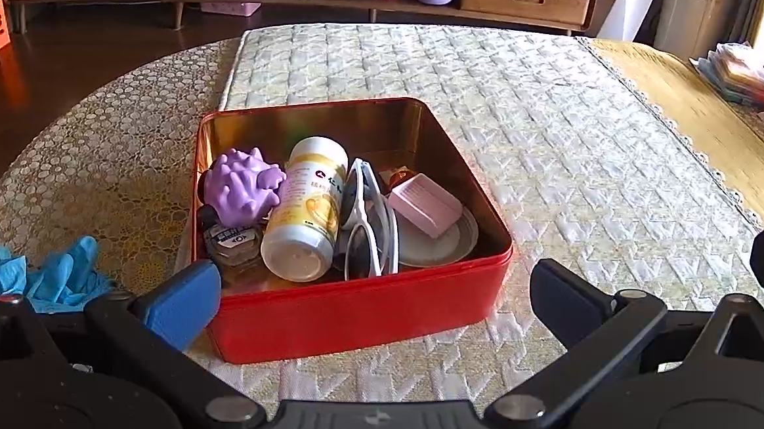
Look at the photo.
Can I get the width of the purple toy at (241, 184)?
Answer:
It's about 44 millimeters across.
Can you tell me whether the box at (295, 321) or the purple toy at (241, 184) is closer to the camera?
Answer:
That's the box.
